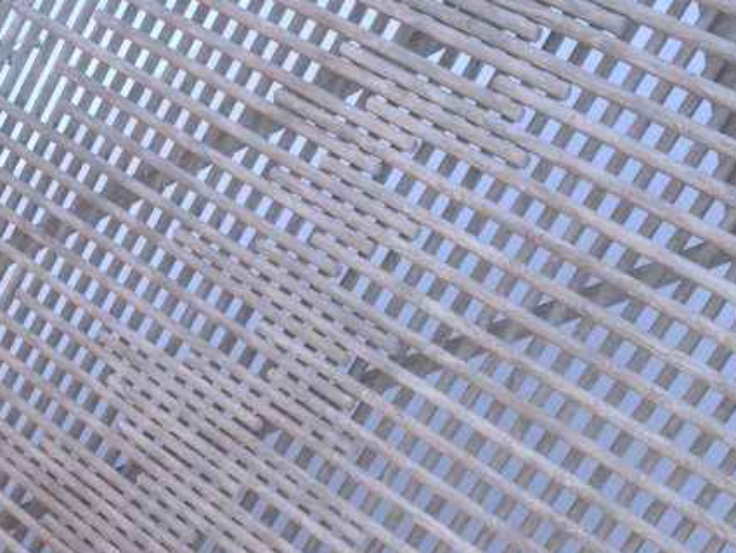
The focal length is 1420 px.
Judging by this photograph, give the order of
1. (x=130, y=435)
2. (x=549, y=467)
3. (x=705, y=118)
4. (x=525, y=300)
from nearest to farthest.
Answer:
(x=549, y=467) → (x=525, y=300) → (x=130, y=435) → (x=705, y=118)

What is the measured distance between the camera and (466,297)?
3.63 m

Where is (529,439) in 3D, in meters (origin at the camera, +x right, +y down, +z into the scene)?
(0.50, 0.46, 4.64)

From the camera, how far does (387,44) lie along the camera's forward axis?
394cm

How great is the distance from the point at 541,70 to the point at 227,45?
34.0 inches

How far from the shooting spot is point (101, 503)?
3863 millimetres

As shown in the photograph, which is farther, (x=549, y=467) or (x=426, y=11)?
(x=426, y=11)

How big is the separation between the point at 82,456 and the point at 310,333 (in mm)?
725

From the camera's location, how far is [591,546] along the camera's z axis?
10.3ft

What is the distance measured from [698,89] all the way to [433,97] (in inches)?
25.0

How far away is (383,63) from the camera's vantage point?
12.9 feet

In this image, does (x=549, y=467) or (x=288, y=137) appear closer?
(x=549, y=467)

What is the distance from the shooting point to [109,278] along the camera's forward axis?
4.14 m

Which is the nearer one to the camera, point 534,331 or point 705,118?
point 534,331

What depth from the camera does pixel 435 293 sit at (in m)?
3.68

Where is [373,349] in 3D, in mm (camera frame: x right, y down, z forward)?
(14, 156, 3630)

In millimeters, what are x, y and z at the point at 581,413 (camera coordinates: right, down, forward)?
(641, 378, 4569)

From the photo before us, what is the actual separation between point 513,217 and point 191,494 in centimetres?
99

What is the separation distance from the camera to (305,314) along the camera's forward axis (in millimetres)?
3758

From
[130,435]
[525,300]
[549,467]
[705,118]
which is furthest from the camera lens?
[705,118]

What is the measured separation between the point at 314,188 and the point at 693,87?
0.96 metres

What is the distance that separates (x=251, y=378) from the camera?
3768 millimetres

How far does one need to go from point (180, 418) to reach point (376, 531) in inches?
29.1
